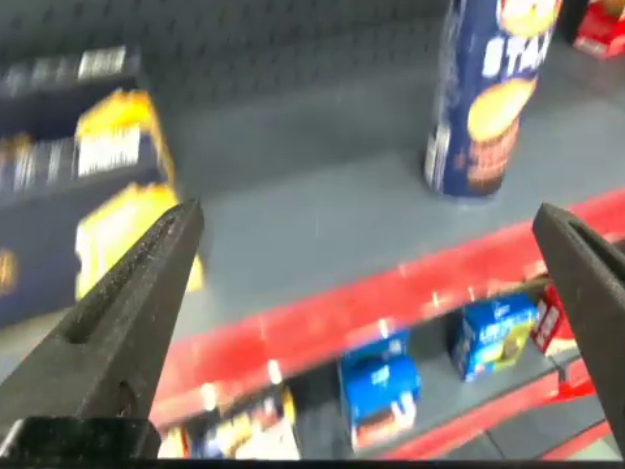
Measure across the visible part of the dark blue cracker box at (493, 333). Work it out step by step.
True size: about 12.4 cm
Edge pixels: (452, 349), (535, 318)
Apparent size = sqrt((535 - 452)^2 + (349 - 318)^2) = 89 px
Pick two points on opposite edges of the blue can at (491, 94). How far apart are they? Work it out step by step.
True size: about 5.8 cm
Edge pixels: (440, 80), (524, 103)
Apparent size = sqrt((524 - 440)^2 + (103 - 80)^2) = 87 px
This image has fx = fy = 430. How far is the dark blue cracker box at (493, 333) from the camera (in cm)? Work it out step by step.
Depth = focal length * true size / apparent size = 430 * 12.4 / 89 = 59.9 cm
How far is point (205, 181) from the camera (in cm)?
37.2
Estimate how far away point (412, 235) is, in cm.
32.2
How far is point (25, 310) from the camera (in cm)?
26.2
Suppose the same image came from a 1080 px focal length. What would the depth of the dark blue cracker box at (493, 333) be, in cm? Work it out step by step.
Depth = focal length * true size / apparent size = 1080 * 12.4 / 89 = 150.5 cm
